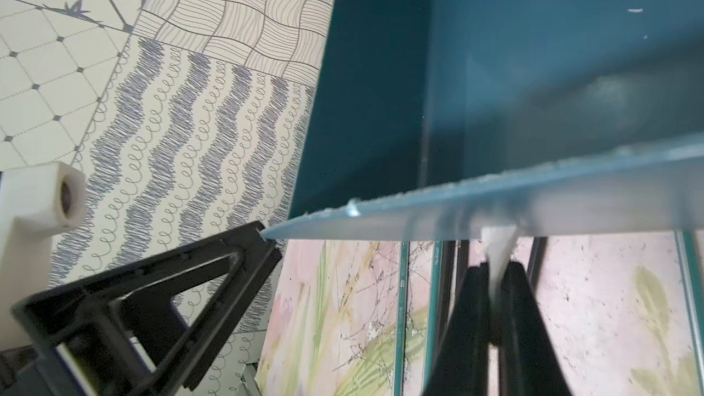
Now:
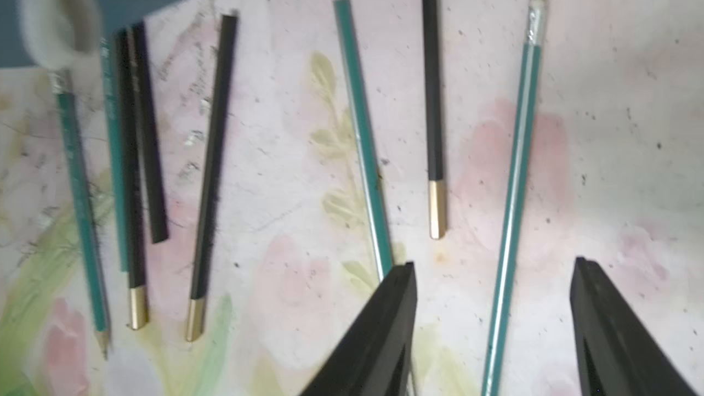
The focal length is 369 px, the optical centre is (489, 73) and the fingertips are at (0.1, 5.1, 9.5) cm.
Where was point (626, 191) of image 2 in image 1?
out of view
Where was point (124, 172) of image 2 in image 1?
[437, 320]
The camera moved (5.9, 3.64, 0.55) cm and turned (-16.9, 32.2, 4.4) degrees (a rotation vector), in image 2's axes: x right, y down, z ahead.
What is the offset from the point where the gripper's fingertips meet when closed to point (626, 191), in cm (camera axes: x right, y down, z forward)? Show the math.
In image 1: out of view, so can't triangulate
Depth ≈ 14.8 cm
Right of the camera ≈ 5.5 cm
Down from the camera ≈ 4.4 cm
From the fingertips = (right, down, depth) - fingertips = (5.5, 4.4, 14.8) - (0.1, 5.1, 9.5) = (5.4, -0.7, 5.3) cm
Between the fingers? no
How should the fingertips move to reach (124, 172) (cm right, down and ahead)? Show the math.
In image 1: (437, 320)
Lens distortion: small
With the camera's turn undone = (437, 320) rotated by (16.9, -32.2, -4.4) degrees = (227, 234)
Shift in x = 227 - 124 = 103 px
Pixels from centre = 227 - 489 = -262 px
Depth = (focal length * move right - pixels from centre * move ahead) / shift = (369 * 5.9 - (-262) * 0.55) / 103 = (2177.1 - (-144.1)) / 103 = 2321.2 / 103 = 22.5 cm
Right of the camera ≈ -22.3 cm
Down from the camera ≈ 5.6 cm
From the fingertips = (right, down, depth) - fingertips = (-22.3, 5.6, 22.5) - (0.1, 5.1, 9.5) = (-22.4, 0.5, 13.0) cm
Between the fingers? no
